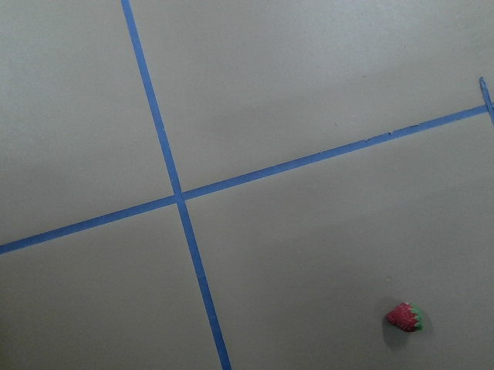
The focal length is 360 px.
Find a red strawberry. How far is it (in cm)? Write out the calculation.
Location: (405, 316)
Endpoints: (400, 328), (413, 306)
Span in the image = sqrt((413 - 400)**2 + (328 - 306)**2) = 26 px
Real span ~ 2.7 cm
Depth = focal length * real span / span in the image = 360 * 2.7 / 26 = 37.4 cm
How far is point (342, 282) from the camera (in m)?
0.412
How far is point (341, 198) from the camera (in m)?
0.426
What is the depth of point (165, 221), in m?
0.415
